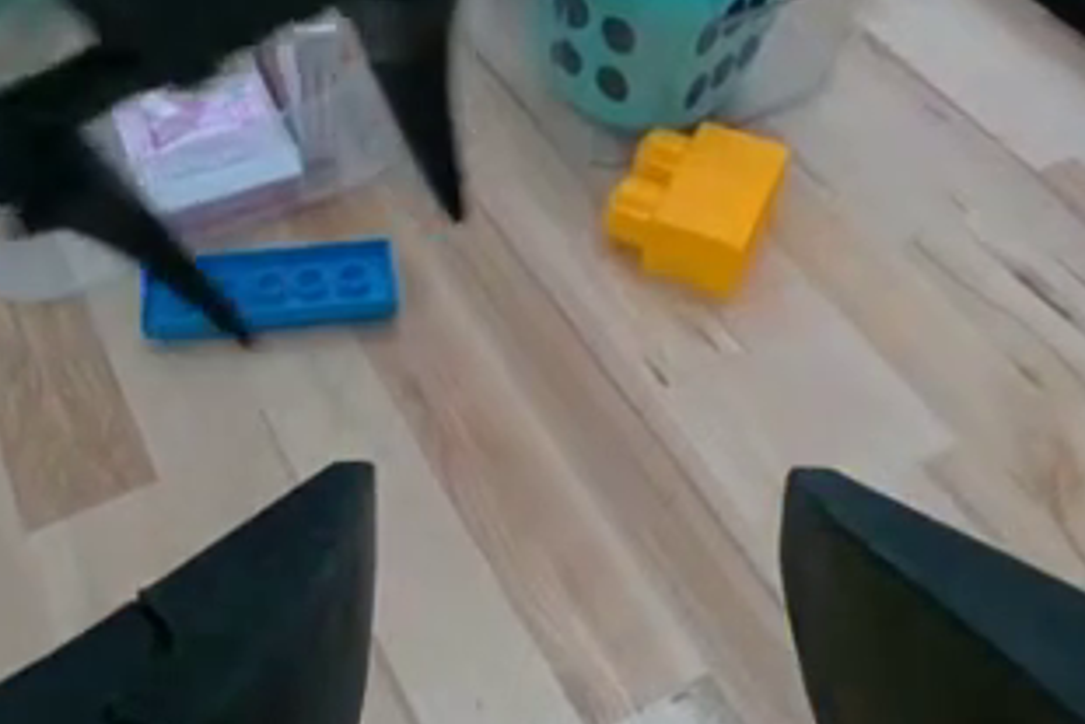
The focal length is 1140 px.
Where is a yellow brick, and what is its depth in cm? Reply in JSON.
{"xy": [705, 201], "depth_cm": 45.2}
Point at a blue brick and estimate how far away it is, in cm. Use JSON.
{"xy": [271, 292], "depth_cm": 43.9}
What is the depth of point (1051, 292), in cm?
46.6
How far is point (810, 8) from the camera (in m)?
0.500
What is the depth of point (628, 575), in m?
0.380
